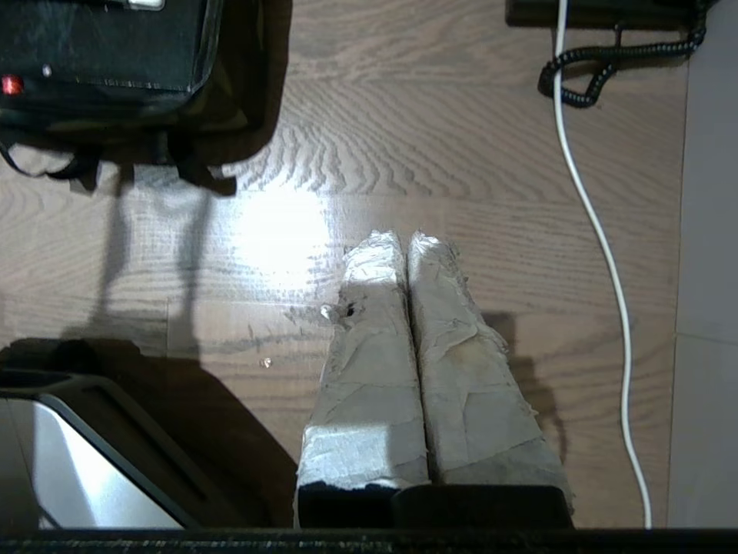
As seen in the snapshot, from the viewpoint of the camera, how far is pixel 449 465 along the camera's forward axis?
2.76 inches

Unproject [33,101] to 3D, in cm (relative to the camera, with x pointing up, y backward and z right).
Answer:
(15.5, -43.1, -29.7)

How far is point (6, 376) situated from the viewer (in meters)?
0.366

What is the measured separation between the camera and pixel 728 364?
1.609 feet

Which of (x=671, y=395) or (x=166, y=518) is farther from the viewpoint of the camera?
(x=671, y=395)

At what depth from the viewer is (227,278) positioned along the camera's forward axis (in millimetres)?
579

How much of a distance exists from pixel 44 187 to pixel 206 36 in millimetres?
299

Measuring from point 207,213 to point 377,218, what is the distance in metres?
0.198

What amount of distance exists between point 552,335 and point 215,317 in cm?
39.5

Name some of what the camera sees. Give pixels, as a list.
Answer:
- white cable [604, 246]

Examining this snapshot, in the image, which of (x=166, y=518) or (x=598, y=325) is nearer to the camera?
(x=166, y=518)

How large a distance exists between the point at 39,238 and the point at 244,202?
0.810ft

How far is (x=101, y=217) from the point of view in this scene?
0.575 meters

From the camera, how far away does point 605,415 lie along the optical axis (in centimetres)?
59.0

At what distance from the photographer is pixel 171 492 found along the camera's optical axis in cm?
35.3

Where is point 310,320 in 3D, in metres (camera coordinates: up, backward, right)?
(-0.051, -0.582, -0.068)

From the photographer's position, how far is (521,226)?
0.576m
